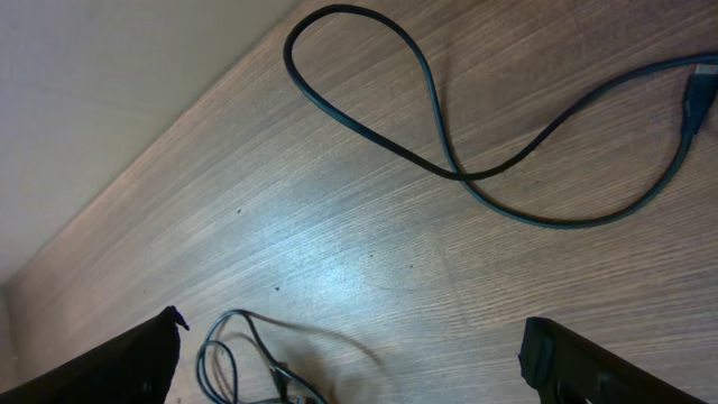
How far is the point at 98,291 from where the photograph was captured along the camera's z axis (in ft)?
2.17

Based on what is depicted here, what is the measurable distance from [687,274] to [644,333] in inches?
2.00

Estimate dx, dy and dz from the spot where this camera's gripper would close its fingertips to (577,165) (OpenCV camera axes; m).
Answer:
(0.171, -0.062, 0.183)

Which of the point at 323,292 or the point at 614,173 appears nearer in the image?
the point at 614,173

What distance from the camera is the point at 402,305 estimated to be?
13.98 inches

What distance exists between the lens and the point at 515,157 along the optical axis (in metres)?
0.30

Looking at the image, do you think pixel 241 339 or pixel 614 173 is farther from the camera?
pixel 241 339

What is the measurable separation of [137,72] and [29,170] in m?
0.26

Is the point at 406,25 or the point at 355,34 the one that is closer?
the point at 406,25

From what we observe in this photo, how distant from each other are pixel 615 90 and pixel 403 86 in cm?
17.0

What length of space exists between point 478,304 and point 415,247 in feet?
0.24

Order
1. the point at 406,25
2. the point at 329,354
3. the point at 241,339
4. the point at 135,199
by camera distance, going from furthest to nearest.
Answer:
1. the point at 135,199
2. the point at 241,339
3. the point at 329,354
4. the point at 406,25

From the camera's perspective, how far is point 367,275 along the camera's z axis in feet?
1.23

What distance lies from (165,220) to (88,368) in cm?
54.0

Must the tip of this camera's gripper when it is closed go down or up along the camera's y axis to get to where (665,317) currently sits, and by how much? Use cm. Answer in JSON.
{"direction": "down", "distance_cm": 4.7}

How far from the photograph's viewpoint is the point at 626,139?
26.2 centimetres

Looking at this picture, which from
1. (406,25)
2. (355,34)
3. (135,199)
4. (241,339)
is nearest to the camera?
(406,25)

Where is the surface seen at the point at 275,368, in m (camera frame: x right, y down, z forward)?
(-0.097, 0.204, 0.441)

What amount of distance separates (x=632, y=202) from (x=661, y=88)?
0.267ft

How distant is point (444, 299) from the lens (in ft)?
1.09

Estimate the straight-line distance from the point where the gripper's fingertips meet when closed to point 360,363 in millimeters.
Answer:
316

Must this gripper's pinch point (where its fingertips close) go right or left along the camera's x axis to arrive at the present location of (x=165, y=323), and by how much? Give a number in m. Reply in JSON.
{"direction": "left", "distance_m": 0.046}

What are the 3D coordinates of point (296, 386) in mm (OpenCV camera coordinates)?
(-69, 219, 427)

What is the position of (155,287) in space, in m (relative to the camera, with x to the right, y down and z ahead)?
(-0.314, 0.136, 0.567)

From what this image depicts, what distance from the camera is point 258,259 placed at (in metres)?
0.45

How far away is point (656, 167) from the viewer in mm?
253

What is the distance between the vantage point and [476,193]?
0.32 meters
